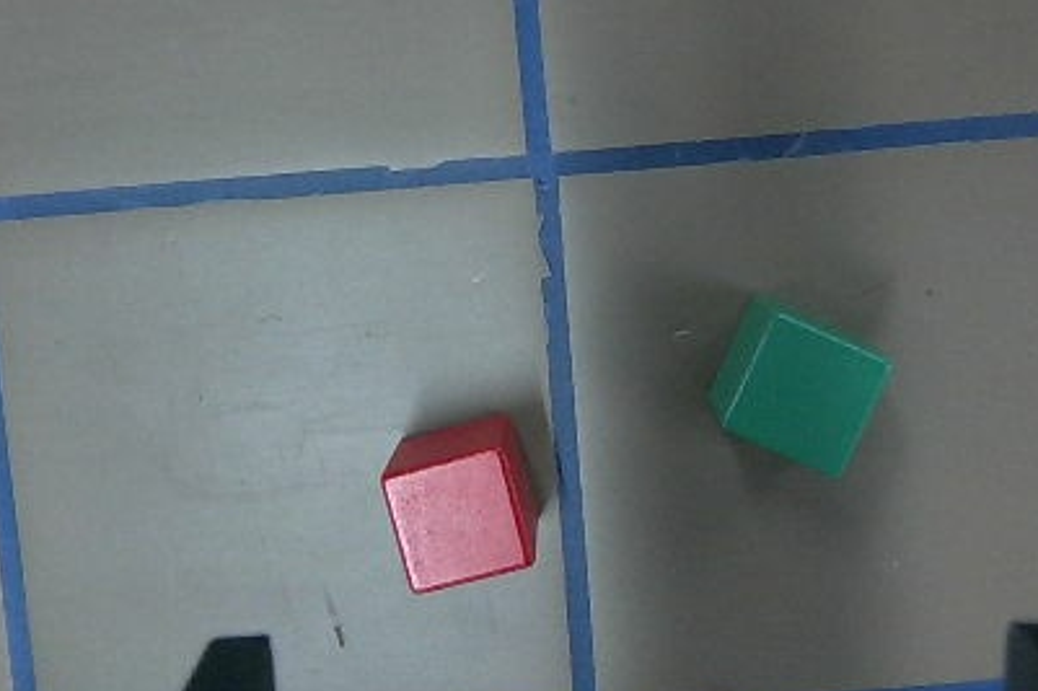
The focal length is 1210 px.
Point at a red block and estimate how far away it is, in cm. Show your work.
Position in the image: (459, 490)
Edge pixels: (442, 431), (481, 578)
Span in the image = sqrt((481 - 442)**2 + (578 - 431)**2) = 152 px
Actual span ~ 6.1 cm
Distance from the camera = focal length * actual span / span in the image = 1210 * 6.1 / 152 = 48.6 cm
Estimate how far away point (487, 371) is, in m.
0.505
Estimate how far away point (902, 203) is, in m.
0.490
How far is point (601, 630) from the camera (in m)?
0.520
